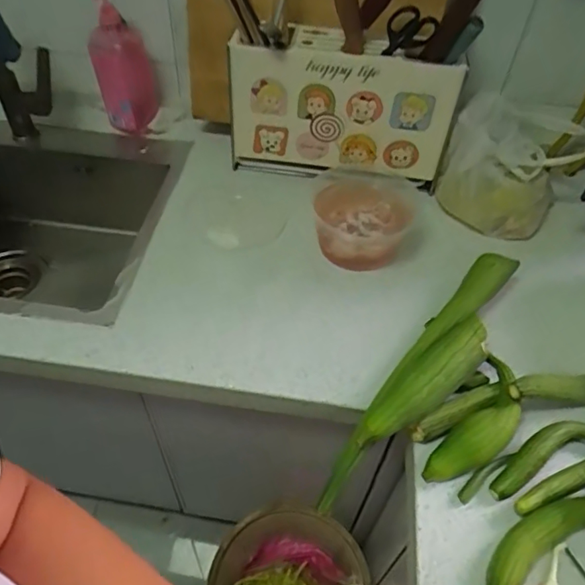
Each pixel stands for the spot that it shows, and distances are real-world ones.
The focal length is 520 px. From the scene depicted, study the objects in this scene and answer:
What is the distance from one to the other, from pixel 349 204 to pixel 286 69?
8.80 inches

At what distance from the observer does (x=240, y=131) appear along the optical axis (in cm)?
92.6

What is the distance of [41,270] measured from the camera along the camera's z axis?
102.5 centimetres

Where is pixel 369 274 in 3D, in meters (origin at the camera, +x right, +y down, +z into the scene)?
(0.119, -0.027, 0.812)

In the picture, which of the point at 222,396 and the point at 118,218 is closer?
the point at 222,396

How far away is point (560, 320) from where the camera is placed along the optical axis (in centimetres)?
76.1

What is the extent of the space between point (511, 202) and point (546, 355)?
0.26 metres

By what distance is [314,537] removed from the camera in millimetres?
1045

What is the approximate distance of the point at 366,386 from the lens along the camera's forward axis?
682 mm

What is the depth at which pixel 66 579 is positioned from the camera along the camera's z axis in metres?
0.30

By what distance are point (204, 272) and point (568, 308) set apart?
538mm

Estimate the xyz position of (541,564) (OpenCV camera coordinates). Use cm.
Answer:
(25.4, 27.8, 54.8)

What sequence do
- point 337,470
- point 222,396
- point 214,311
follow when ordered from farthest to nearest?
point 214,311 → point 222,396 → point 337,470

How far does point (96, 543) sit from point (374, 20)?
2.436ft

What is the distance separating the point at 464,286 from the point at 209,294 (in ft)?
1.20

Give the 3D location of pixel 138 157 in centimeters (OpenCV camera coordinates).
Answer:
(-29.1, -25.5, 97.9)

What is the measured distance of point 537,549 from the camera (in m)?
0.54

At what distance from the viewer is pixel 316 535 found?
1039 mm

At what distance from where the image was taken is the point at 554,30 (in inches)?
33.98

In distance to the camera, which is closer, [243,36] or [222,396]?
[222,396]

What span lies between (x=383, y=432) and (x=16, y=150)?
829 millimetres

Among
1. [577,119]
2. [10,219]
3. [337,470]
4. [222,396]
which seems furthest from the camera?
[10,219]

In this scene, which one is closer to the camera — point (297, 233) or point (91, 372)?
point (91, 372)
